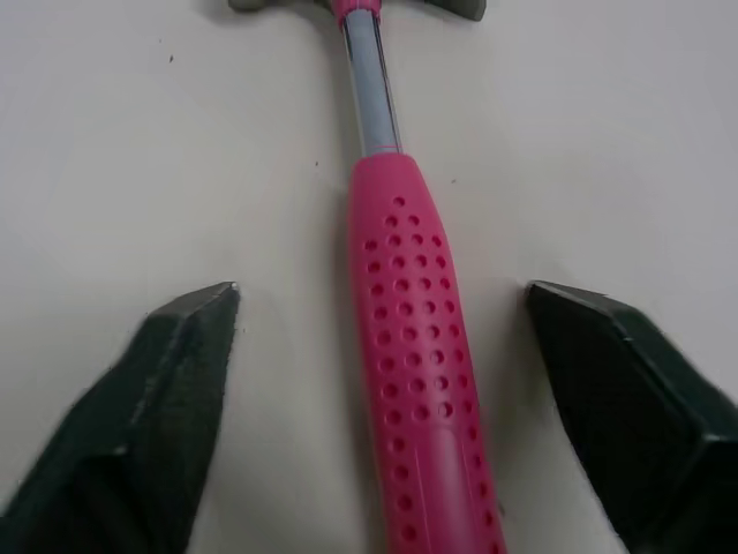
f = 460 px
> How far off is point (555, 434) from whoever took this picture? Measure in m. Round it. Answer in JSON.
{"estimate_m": 0.09}
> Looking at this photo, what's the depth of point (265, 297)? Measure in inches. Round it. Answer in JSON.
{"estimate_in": 4}
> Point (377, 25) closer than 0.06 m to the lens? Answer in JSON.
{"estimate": false}
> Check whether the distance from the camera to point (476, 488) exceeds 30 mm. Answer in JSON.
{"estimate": true}
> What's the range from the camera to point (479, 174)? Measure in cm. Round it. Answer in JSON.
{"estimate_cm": 11}
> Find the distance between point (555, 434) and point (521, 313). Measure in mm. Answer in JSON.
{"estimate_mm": 26}
